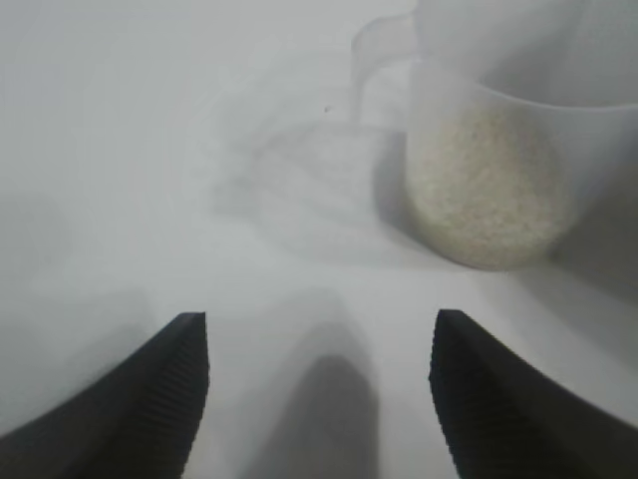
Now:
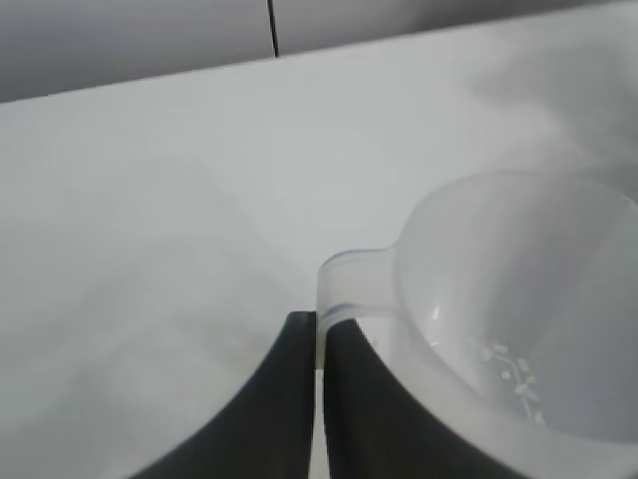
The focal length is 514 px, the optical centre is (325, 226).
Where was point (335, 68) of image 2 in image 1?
out of view
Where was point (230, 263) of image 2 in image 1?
[217, 29]
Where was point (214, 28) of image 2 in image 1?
out of view
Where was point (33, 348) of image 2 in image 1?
[1, 68]
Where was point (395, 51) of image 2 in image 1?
out of view
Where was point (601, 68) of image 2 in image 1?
out of view
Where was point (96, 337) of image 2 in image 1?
[63, 66]
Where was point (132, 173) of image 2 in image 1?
out of view
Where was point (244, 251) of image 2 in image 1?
[235, 22]
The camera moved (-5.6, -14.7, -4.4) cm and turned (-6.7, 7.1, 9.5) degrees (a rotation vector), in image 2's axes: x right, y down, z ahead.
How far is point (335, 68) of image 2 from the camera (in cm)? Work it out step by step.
In image 1: out of view, so can't triangulate
Depth by eye ≈ 37.9 cm
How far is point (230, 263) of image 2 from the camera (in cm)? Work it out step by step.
In image 1: (217, 29)
Lens distortion: small
Corrected for the turn = (217, 29) rotated by (6.7, -7.1, -9.5) degrees = (101, -24)
Shift in y = -24 - 263 = -287 px
Pixels from centre = -24 - 226 = -250 px
Depth = (focal length * move down - pixels from centre * move ahead) / shift = (514 * (-14.7) - (-250) * (-4.4)) / (-287) = (-7555.8 - 1100) / (-287) = -8655.8 / (-287) = 30.2 cm
